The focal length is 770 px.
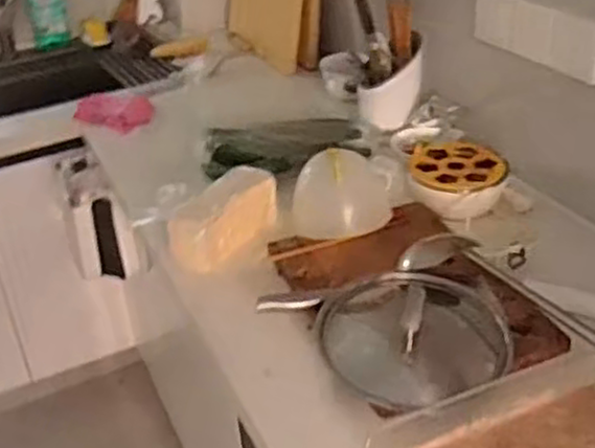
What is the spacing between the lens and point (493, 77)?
1.344 metres

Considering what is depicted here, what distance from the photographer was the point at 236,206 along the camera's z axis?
113.1cm

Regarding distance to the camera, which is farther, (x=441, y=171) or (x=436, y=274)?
(x=441, y=171)

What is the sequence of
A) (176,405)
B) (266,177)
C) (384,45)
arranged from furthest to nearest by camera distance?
(176,405) > (384,45) > (266,177)

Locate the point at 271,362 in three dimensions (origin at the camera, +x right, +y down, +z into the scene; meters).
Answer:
(-0.034, 0.173, 0.974)

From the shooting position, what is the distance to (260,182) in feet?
3.788

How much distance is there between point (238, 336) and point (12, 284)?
1097 mm

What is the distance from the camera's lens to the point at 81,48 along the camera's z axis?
80.81 inches

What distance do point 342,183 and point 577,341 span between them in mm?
377

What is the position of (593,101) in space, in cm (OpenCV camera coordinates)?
(42.5, -17.9, 114.2)

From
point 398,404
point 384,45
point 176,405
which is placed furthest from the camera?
point 176,405

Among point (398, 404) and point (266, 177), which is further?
point (266, 177)

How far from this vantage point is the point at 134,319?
1.999 meters

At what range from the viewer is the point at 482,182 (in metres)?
1.195

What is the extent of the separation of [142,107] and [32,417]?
36.58 inches

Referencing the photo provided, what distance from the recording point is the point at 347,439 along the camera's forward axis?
0.872 meters

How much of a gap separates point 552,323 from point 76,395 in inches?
56.55

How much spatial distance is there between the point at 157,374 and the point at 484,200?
1071 millimetres

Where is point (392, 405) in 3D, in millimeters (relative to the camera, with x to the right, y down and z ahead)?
(108, 209, 918)

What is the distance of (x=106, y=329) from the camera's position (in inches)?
79.88

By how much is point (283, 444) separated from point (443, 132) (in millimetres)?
705

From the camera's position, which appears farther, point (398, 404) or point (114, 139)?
point (114, 139)

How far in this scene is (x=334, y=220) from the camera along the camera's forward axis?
1.160 meters
